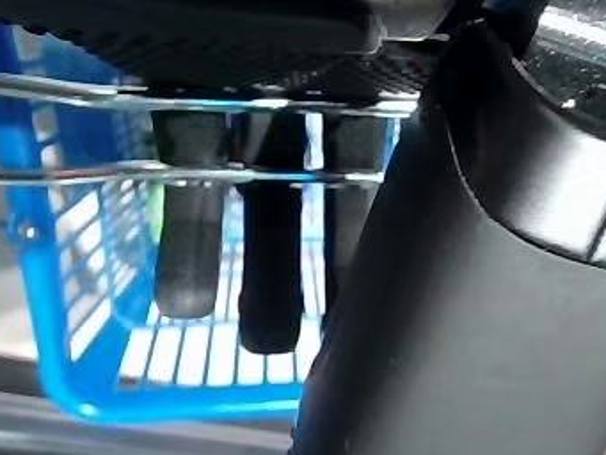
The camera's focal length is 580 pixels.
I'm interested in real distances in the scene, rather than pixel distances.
The point at [196, 438] and the point at [0, 263] sit about 31 centimetres from each other.
The point at [153, 439] lies at roughly 70 centimetres from the camera.
The vector from the point at [153, 439] to the point at [18, 347] has a length of 20 centimetres.
The distance from the camera to the point at [18, 347] is 72 centimetres.
The point at [0, 263] appears at a camera distance of 68 centimetres.
Seen from the camera, the point at [196, 438] lies at a depth of 72 centimetres.
